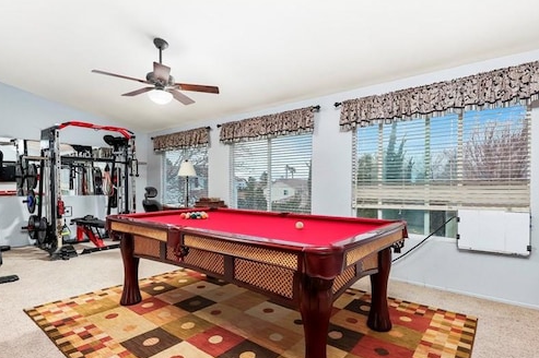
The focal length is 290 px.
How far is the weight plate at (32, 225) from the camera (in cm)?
453.9
